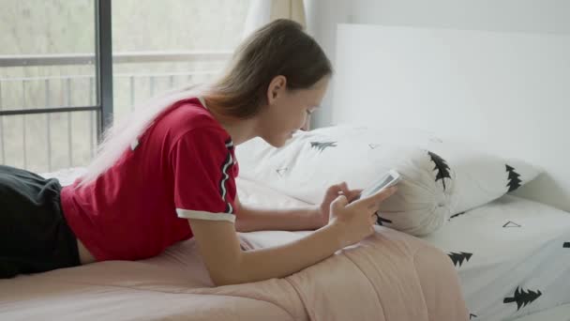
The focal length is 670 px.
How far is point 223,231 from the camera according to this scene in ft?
4.14

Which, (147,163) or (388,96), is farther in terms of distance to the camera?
(388,96)

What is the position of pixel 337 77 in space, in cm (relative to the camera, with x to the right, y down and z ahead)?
(22, -34, 274)

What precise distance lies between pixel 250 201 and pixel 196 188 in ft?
2.10

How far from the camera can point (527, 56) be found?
6.48 ft

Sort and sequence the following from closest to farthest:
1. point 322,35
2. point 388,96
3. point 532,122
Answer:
point 532,122, point 388,96, point 322,35

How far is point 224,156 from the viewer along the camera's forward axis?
1291 mm

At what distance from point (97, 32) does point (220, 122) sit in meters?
1.70

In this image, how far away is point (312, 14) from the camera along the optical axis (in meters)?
2.94

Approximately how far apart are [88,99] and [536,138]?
1.97 metres

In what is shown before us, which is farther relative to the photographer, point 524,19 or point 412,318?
point 524,19

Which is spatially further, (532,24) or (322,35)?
(322,35)

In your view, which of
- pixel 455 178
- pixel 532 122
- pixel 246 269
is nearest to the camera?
pixel 246 269

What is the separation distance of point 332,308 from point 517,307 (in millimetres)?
607

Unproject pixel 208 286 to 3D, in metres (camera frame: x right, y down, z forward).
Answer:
(-0.15, 0.25, 1.34)

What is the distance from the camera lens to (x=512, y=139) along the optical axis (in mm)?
2053

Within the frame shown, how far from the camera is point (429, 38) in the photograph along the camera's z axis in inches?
89.7

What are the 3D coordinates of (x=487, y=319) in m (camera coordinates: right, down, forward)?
(0.49, 0.38, 1.61)

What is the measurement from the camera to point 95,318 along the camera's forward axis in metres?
1.15

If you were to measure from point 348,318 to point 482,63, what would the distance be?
3.67 ft

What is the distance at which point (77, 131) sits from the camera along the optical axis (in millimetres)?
3270

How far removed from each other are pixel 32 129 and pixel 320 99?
2.08 m

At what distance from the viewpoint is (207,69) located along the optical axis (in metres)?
3.46
